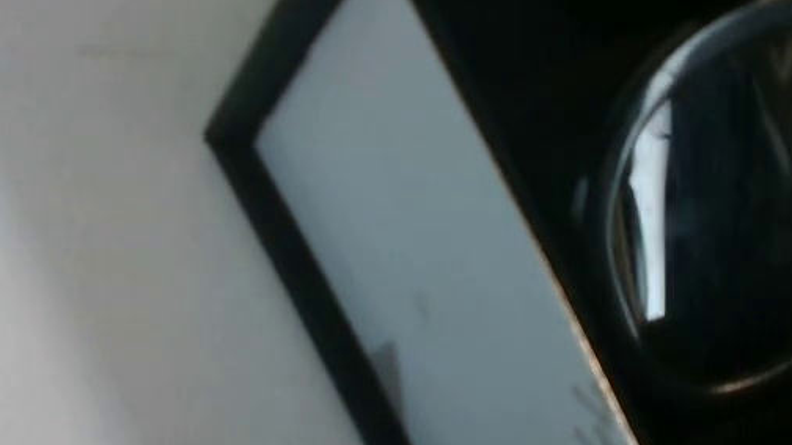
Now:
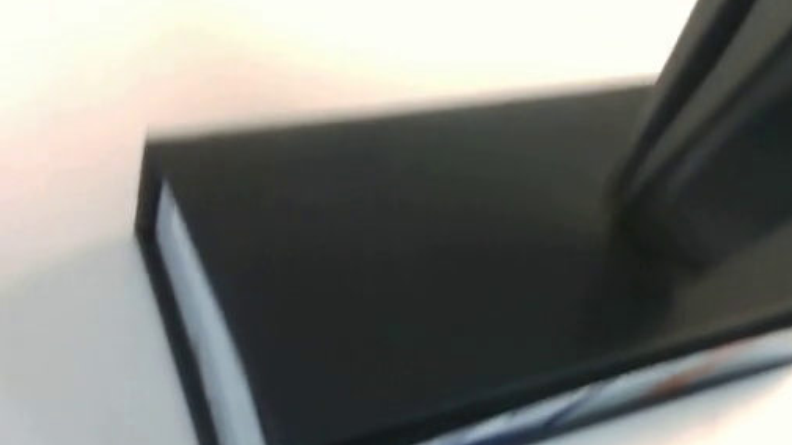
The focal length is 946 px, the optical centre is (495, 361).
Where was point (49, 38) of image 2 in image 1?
out of view
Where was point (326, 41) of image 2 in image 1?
out of view
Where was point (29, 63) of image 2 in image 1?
out of view
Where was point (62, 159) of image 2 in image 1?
out of view
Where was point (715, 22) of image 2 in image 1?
out of view
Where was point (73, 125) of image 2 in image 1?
out of view
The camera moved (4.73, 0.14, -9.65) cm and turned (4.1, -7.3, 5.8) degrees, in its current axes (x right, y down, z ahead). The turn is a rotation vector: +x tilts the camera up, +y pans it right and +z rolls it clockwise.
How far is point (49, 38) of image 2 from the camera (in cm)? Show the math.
In image 1: out of view, so can't triangulate
Depth by eye ≈ 20.5 cm
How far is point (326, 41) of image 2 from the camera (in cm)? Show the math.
In image 1: out of view, so can't triangulate
Depth by eye ≈ 23.2 cm
